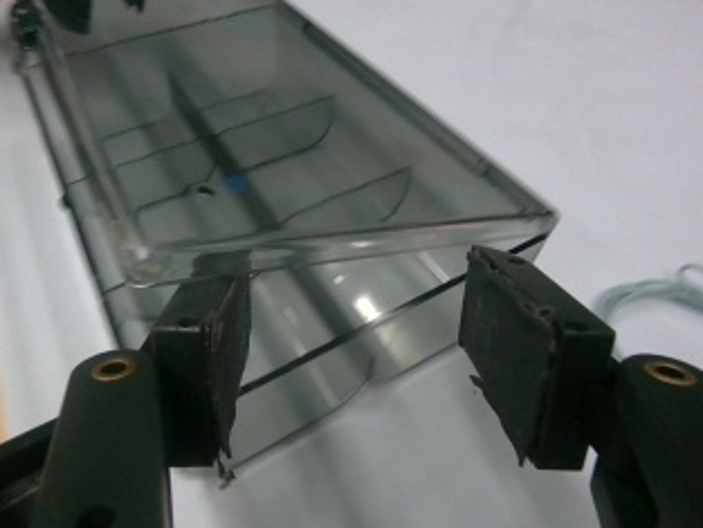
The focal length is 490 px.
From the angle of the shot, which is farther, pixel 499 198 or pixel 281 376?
pixel 499 198

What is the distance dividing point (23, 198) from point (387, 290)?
0.543ft

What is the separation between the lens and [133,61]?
0.219 m

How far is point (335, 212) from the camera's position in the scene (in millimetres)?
210

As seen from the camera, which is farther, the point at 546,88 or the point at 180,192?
the point at 546,88

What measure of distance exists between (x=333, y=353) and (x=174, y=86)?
181mm

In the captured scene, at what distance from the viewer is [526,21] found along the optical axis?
1.141 ft

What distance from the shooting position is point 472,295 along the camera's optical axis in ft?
0.352

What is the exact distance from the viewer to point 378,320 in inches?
4.94

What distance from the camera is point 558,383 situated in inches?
2.98

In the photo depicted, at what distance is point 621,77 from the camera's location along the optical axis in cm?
30.3

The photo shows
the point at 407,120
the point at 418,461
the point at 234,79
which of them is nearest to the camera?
the point at 418,461

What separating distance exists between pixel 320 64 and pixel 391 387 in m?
0.146

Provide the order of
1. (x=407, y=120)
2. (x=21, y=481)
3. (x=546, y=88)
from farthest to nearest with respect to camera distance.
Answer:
(x=546, y=88), (x=407, y=120), (x=21, y=481)

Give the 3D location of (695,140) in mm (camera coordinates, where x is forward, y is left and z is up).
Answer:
(264, -175, 63)

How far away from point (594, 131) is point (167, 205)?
218 millimetres

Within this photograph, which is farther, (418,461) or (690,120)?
(690,120)

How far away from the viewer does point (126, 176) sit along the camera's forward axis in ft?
0.708

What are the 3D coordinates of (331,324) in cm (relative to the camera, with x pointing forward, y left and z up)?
(17.3, 0.7, -2.1)

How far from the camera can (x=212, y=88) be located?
0.250m

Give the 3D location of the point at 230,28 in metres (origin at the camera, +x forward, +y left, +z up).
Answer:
(0.230, 0.059, 0.114)

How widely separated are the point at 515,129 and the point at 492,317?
194mm

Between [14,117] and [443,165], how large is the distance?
22.6cm
